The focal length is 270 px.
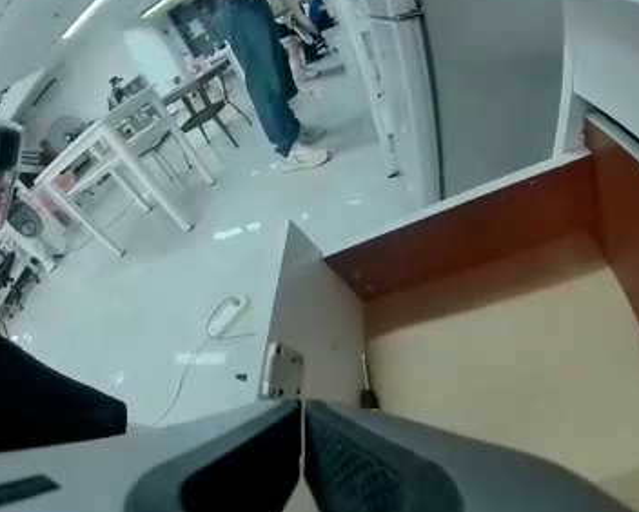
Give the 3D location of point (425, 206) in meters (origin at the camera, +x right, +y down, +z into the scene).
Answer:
(0.288, -0.137, 0.719)

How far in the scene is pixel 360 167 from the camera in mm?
1432

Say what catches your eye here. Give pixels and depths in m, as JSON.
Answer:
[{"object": "drawer", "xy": [530, 340], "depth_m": 0.219}, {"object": "screwdriver", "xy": [367, 393], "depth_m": 0.261}]

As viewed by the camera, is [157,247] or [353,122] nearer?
[157,247]

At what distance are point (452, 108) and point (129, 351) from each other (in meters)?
1.553

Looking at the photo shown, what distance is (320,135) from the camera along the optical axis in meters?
1.873

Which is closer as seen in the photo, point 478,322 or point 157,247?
point 478,322

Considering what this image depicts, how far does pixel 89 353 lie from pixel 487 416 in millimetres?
1816

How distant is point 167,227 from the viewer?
176.7 cm

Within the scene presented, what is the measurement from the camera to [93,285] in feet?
5.503

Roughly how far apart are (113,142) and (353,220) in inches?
50.20

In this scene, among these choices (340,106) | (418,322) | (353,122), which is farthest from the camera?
(340,106)

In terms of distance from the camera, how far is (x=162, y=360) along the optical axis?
1.018 meters

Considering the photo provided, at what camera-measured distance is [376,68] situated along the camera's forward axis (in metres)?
0.904

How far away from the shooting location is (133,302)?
135.6cm

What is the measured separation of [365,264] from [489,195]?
5.52 inches

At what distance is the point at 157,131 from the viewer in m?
1.519

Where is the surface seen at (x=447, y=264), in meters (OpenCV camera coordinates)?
(0.141, 0.008, 0.289)
